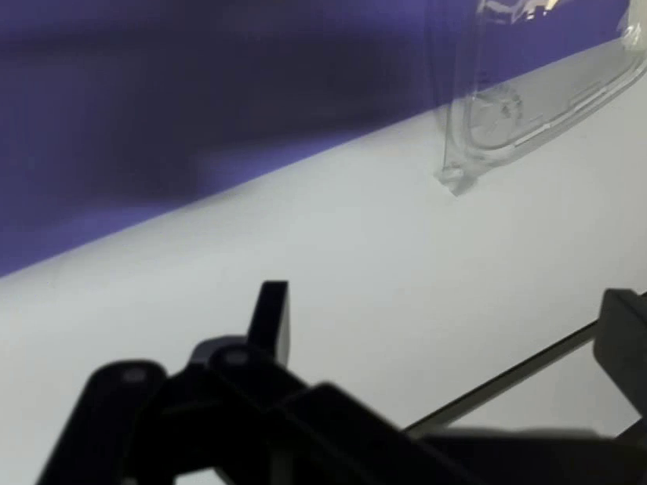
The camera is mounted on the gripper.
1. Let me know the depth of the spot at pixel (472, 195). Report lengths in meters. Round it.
0.30 m.
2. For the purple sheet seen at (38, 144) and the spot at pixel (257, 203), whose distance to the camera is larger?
The spot at pixel (257, 203).
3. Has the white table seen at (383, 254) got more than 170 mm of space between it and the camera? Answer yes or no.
Yes.
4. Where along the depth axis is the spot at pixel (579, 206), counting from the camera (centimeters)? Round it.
36 cm.
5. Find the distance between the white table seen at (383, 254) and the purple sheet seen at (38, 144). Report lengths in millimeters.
157 mm.
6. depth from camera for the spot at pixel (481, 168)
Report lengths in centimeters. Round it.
29 cm.
